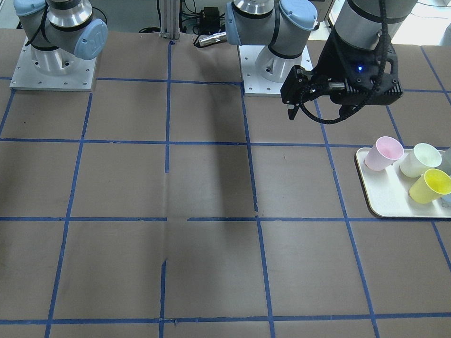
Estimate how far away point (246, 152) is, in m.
0.963
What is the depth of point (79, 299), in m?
0.746
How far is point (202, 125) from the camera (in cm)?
101.0
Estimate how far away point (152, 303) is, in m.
0.748
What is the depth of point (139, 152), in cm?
95.0
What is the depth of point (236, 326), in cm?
73.6
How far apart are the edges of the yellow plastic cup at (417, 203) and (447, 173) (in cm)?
10.5
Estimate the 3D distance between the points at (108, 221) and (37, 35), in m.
0.569
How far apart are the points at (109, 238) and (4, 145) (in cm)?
42.4
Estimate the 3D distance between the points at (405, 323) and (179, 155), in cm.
68.2
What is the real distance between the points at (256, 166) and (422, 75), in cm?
73.7
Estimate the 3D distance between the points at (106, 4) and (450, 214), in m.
2.329
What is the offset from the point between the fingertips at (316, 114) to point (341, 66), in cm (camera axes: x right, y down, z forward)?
-1.6, -4.2, -13.2
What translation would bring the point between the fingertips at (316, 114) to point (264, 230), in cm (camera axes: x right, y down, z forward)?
-3.3, 25.4, 27.1
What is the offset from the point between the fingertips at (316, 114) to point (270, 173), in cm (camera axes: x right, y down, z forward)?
0.4, 10.6, 35.8
